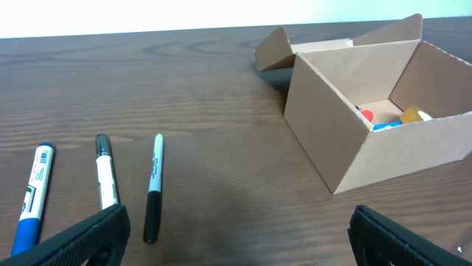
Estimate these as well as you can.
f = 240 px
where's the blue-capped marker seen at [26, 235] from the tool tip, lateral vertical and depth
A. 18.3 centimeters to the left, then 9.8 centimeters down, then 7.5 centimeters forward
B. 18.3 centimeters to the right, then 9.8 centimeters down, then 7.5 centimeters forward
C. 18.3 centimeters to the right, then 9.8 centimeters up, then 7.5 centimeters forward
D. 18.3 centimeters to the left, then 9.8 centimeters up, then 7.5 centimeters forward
A
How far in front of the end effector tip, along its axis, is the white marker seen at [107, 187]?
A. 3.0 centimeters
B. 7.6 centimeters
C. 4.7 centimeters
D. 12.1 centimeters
D
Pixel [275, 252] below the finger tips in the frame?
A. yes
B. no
A
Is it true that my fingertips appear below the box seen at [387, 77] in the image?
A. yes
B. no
A
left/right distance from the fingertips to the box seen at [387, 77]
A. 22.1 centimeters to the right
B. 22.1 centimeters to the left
A
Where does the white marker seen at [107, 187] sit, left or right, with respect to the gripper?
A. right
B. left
B
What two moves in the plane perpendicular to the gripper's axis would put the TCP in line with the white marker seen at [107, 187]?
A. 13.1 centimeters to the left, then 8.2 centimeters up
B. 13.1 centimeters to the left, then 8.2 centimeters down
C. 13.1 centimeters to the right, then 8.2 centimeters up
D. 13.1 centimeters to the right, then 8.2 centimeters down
B
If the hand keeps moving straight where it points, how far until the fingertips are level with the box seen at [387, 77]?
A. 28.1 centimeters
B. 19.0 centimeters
A
